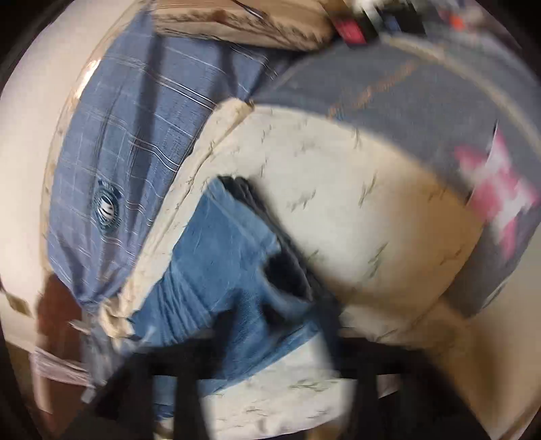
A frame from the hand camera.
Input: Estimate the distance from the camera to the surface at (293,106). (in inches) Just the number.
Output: 9
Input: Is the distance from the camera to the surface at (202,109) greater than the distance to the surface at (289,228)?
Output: yes
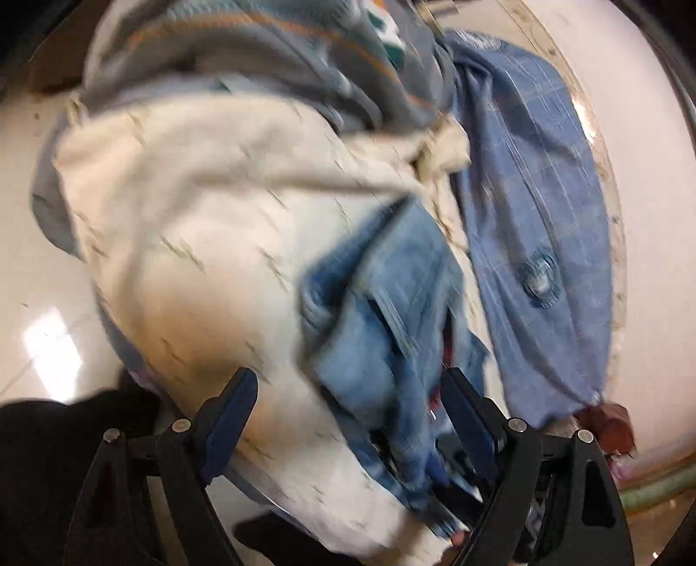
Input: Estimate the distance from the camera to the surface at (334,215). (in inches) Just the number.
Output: 7
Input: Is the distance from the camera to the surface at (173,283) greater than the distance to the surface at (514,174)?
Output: no
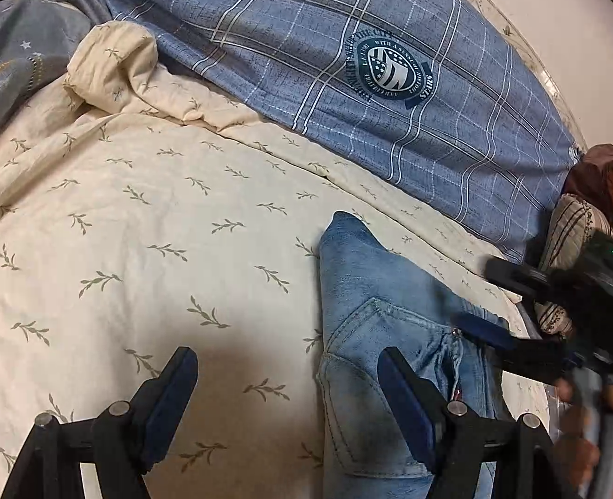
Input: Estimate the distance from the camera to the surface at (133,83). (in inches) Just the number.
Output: 9
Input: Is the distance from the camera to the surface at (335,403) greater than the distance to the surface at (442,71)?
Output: no
